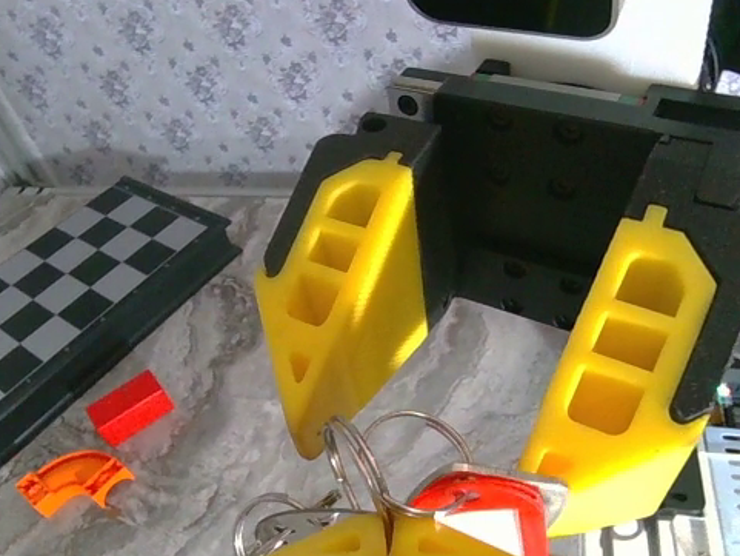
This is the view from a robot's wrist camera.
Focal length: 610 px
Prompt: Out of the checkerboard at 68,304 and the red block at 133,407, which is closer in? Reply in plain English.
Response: the red block

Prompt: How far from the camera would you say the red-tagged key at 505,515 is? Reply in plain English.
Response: It's 8.9 centimeters away.

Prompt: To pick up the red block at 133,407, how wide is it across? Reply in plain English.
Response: I'd say 4.0 centimeters.

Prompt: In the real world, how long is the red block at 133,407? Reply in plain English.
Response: It's about 5.8 centimeters long.

